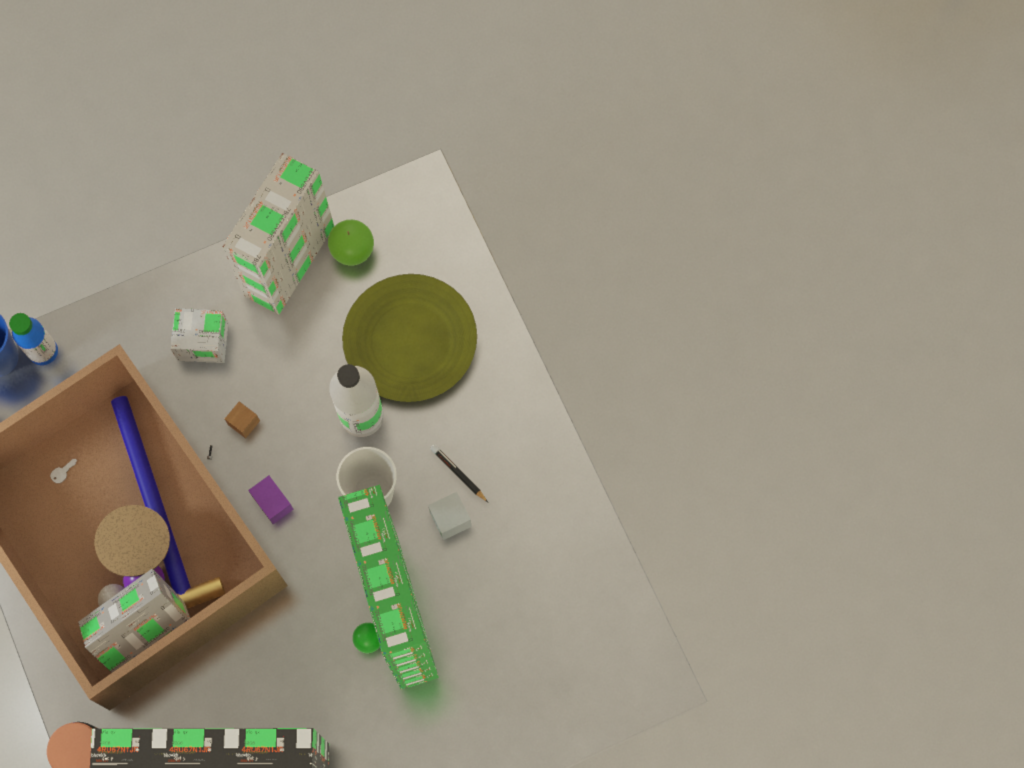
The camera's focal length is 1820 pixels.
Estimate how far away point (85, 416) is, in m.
2.666
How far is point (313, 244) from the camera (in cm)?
270.0
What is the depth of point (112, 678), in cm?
243.5
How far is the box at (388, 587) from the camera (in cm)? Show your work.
True span ≈ 5.8 cm
Edges: (365, 594), (410, 581)
Span in the image = √((410 - 365)² + (594 - 581)²) = 47 px
Depth = focal length · true span / span in the image = 1820 · 5.8 / 47 = 224.6 cm
